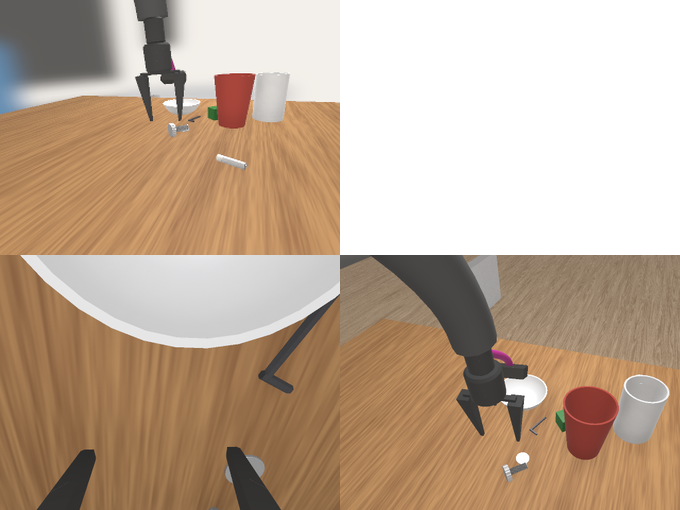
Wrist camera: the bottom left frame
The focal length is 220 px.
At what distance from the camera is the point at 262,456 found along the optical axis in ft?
0.439

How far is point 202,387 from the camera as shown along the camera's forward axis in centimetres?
10.9

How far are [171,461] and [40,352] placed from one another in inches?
3.61

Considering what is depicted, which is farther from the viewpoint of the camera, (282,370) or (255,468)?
(255,468)

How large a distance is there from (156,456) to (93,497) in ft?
0.181

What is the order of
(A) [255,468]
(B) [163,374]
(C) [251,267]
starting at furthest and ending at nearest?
(A) [255,468], (B) [163,374], (C) [251,267]

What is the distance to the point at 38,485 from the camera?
0.442 feet

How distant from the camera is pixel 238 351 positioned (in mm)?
101

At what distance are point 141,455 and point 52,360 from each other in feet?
0.231

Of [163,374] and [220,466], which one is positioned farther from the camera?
[220,466]

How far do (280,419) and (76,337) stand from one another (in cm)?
11.4

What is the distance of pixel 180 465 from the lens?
0.133 meters

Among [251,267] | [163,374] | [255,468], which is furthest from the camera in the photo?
[255,468]

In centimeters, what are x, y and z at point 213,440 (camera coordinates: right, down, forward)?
(2.5, 3.4, 12.5)

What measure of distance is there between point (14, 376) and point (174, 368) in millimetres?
75

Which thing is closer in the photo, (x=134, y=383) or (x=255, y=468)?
(x=134, y=383)

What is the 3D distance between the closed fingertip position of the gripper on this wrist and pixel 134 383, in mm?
39

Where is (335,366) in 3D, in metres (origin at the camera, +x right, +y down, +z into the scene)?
(0.082, -0.008, 0.107)

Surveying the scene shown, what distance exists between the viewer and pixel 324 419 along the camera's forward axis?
12.2 centimetres

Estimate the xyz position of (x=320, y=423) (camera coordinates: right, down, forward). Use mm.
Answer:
(87, 23, 124)

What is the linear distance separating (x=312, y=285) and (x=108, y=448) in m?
0.119

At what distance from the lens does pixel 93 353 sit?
0.097 metres

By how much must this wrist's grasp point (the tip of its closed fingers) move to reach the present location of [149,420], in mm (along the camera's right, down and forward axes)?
(-6, -16, 4)

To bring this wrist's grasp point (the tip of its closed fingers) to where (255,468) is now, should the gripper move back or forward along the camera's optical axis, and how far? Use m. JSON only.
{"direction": "forward", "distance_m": 0.023}

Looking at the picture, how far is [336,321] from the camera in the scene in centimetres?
9.7

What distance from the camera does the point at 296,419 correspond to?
0.398ft
